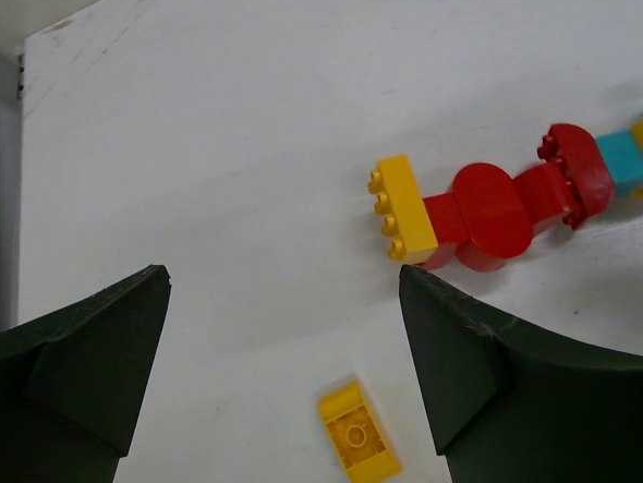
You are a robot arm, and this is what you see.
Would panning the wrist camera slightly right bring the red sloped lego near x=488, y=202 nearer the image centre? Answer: Yes.
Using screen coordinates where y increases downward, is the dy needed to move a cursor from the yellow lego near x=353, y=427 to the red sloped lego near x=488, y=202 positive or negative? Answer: Negative.
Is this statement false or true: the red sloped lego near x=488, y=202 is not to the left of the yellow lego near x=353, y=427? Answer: True.
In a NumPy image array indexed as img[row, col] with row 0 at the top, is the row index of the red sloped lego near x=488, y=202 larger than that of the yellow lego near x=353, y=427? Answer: No.
